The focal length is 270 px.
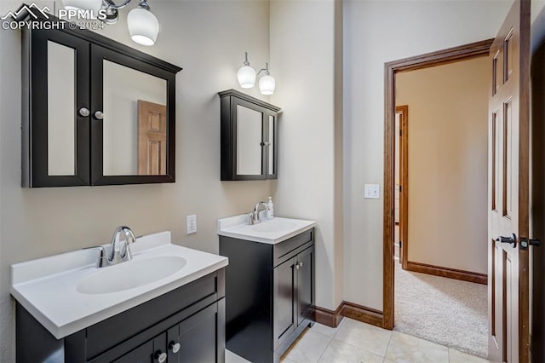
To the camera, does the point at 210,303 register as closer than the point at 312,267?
Yes

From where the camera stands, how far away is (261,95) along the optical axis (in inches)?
96.4

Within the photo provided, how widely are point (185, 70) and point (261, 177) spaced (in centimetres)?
100

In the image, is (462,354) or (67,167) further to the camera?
(462,354)

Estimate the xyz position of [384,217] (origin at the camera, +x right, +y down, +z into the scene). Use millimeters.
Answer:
(943, 305, 2236)

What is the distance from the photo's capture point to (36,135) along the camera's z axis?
3.43 ft

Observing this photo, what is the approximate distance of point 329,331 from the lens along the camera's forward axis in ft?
7.12

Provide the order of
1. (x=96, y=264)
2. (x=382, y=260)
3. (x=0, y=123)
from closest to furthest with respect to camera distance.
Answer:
(x=0, y=123), (x=96, y=264), (x=382, y=260)

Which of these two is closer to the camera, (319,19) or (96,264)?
(96,264)

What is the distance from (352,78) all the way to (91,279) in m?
2.36

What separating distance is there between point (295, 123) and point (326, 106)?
1.04 feet

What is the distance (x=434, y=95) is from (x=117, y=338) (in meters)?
3.76

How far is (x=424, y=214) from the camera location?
3.35 meters

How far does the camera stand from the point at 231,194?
2.12 meters

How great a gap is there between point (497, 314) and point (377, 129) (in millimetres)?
1472

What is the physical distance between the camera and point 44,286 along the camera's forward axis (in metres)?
1.04

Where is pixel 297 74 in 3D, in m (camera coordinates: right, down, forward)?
(0.23, -0.98, 2.42)

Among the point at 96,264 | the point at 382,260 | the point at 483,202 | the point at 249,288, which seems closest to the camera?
the point at 96,264

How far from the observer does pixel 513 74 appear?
4.20 feet

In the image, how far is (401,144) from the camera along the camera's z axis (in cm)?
347

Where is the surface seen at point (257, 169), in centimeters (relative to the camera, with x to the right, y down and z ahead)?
(-13, -10, 225)

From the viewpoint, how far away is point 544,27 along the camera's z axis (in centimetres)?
140

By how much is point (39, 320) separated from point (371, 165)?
7.33 feet
